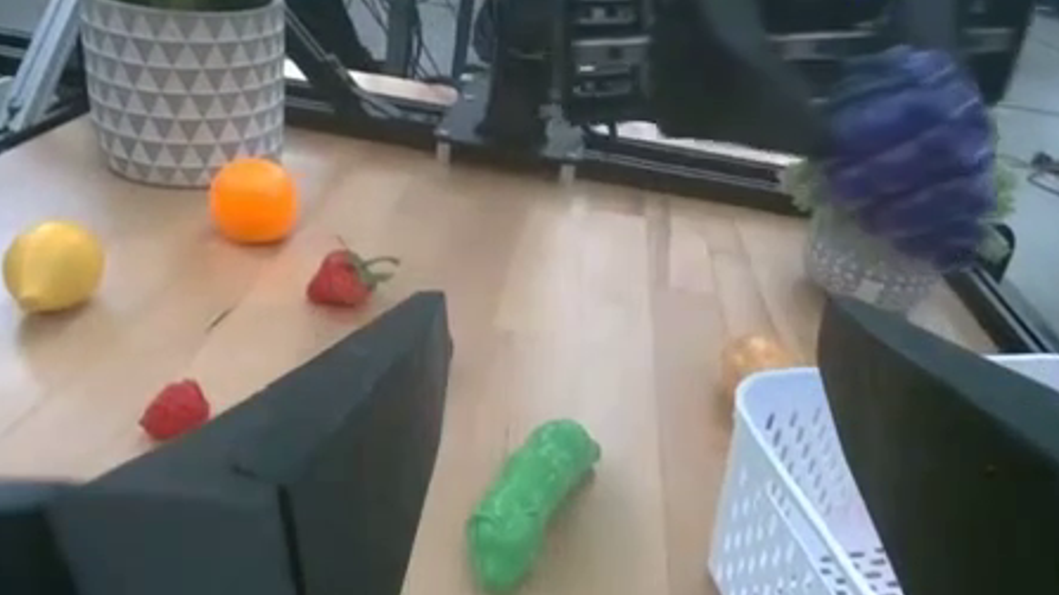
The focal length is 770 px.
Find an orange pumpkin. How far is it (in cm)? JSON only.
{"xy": [754, 354], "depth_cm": 41.3}
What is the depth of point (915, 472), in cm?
8.3
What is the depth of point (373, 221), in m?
0.542
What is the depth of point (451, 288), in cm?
48.0
